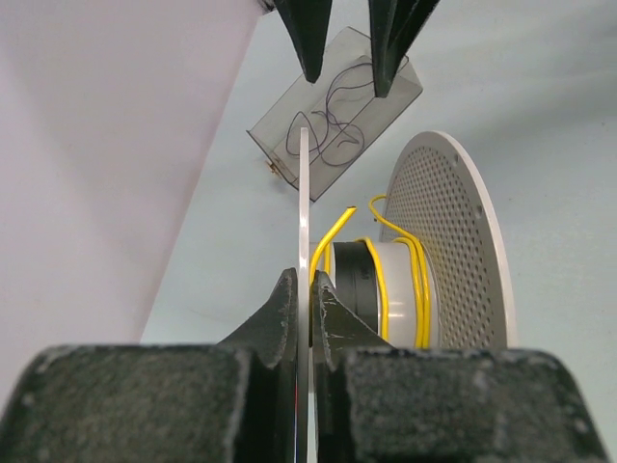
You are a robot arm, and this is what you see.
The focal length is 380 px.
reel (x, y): [452, 241]
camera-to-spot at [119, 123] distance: 0.637 m
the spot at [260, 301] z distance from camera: 0.555 m
